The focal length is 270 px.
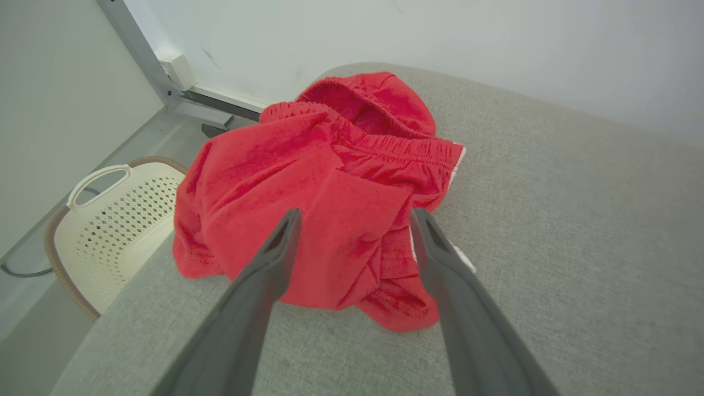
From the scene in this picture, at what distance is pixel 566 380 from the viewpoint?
138 mm

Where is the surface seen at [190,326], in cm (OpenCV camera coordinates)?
(-10.2, 7.4, 16.5)

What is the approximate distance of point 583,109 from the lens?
15.18 inches

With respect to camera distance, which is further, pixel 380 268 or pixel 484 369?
pixel 380 268

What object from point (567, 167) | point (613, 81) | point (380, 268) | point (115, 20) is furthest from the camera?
point (115, 20)

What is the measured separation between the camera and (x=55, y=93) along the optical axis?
48.7 centimetres

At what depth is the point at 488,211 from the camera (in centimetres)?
19.6

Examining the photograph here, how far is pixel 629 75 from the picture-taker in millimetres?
330

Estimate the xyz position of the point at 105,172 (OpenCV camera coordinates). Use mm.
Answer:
(-482, -73, 507)

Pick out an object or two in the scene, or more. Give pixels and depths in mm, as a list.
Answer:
- basket [110,220]: 537 mm
- wall [385,33]: 427 mm

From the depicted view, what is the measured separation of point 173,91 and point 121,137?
0.176 metres

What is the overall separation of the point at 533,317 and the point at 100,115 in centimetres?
84.4

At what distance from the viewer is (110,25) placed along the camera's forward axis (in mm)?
525

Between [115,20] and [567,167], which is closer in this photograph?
[567,167]

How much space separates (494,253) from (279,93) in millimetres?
611

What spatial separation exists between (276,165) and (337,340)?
117mm

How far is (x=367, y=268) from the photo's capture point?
151 millimetres

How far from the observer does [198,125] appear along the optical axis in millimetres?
748
